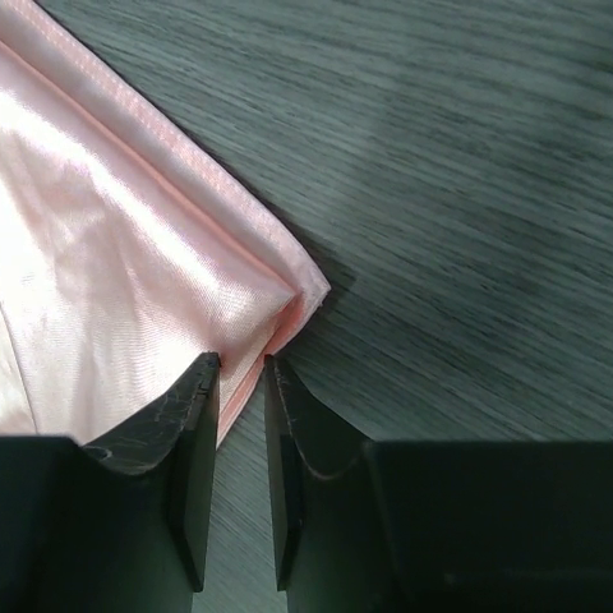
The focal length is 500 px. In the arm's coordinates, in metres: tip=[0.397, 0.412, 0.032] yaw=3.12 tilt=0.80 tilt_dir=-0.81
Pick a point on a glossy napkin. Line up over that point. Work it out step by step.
Glossy napkin: at (63, 249)
Going straight down, the gripper lands at: (246, 361)
Error right in the image ≈ -0.086 m
Error up in the image ≈ 0.023 m
Image right, in the arm's axes = (cos(yaw), sin(yaw)) = (cos(3.12), sin(3.12)) = (-1.000, 0.022)
Image up, in the arm's axes = (-sin(yaw), cos(yaw)) = (-0.022, -1.000)
Move = error right * image right + error up * image up = -0.086 * (-1.000, 0.022) + 0.023 * (-0.022, -1.000) = (0.085, -0.025) m
Goal = tip + move = (0.397, 0.412) + (0.085, -0.025) = (0.482, 0.387) m
Length of the move = sqrt(0.085^2 + (-0.025)^2) = 0.089 m
Lined up already (within 0.02 m)? 0.089 >= 0.02, so no
